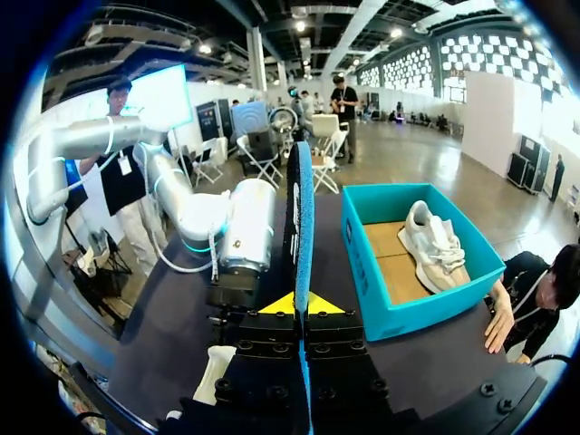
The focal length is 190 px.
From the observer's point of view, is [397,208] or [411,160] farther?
[411,160]

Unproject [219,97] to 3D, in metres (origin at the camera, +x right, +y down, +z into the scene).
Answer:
(-2.365, -3.570, 4.196)

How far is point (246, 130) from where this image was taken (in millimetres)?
2701

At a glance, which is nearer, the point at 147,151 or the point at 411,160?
the point at 147,151

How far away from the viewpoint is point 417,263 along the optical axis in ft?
1.346

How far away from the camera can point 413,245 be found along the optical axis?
16.84 inches

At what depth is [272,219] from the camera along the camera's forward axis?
385mm

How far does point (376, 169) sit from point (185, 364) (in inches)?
134.12

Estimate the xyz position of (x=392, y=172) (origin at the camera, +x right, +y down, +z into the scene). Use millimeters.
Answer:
(1514, -846, 2888)

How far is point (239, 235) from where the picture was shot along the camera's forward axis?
1.088 ft

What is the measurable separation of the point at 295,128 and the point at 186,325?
3.209 metres

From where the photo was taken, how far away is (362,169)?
10.168 feet

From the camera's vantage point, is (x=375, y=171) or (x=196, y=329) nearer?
(x=196, y=329)

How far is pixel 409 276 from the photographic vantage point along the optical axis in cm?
40.1

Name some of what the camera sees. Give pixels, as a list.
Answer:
- insole (299, 208)

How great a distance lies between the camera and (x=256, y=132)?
2.244m

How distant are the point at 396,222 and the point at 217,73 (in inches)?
293.05

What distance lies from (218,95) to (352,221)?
18.947 feet
